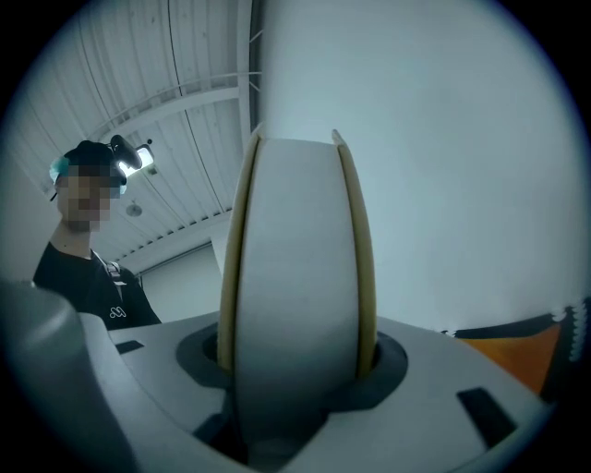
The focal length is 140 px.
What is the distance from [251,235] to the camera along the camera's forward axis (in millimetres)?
67

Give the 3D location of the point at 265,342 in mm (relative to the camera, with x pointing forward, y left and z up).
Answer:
(55, 14, -50)

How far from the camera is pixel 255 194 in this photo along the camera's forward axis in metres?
0.07

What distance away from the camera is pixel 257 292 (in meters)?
0.06

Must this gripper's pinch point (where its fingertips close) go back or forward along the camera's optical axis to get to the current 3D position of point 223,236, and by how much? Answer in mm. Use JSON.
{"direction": "forward", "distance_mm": 1658}

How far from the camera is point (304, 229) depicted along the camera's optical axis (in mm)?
70

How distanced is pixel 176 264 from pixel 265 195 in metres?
2.33

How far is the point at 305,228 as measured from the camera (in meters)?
0.07

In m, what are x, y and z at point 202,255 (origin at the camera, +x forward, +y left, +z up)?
(1.724, 1.305, -0.282)

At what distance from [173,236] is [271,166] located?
2.11 m

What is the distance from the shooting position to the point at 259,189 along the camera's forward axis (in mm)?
74

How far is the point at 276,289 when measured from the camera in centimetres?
6.2

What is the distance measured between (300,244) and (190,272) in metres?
2.18

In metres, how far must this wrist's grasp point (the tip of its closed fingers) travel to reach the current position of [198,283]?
2.06

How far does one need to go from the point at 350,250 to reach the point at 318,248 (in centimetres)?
1.7

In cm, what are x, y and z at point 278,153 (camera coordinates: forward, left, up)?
(8.3, 1.2, 5.3)

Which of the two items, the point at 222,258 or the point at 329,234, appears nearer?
the point at 329,234

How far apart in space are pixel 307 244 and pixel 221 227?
2.03 metres

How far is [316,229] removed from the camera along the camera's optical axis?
0.07 m

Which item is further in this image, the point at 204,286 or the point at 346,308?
the point at 204,286

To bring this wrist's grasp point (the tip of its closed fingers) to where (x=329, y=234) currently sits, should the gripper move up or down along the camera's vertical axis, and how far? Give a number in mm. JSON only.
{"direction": "up", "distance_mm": 54}

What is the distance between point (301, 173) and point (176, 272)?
2329 mm

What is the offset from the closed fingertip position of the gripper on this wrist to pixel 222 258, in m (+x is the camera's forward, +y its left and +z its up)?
(1.548, 0.944, -0.242)

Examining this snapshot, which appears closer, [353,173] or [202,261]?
[353,173]

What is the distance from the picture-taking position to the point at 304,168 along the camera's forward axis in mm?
81
